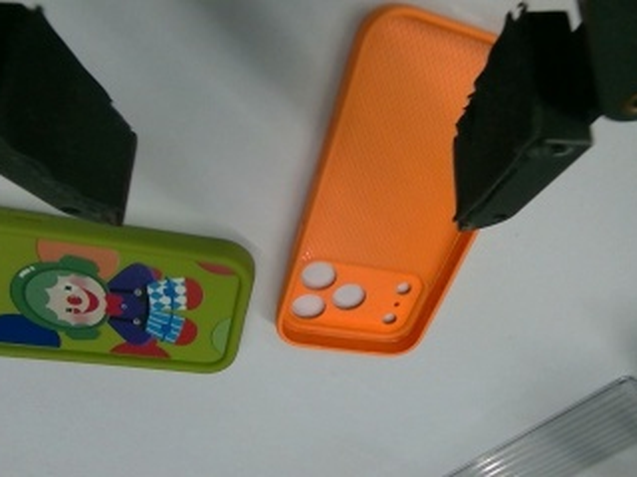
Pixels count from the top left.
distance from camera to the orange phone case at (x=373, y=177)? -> ~18.0 cm
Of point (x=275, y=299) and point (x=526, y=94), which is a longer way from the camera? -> point (x=275, y=299)
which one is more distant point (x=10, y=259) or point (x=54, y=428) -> point (x=54, y=428)
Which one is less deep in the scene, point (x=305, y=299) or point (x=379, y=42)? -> point (x=379, y=42)
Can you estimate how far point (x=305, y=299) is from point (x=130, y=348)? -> ~8.6 cm
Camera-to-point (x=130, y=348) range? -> ~20.9 cm
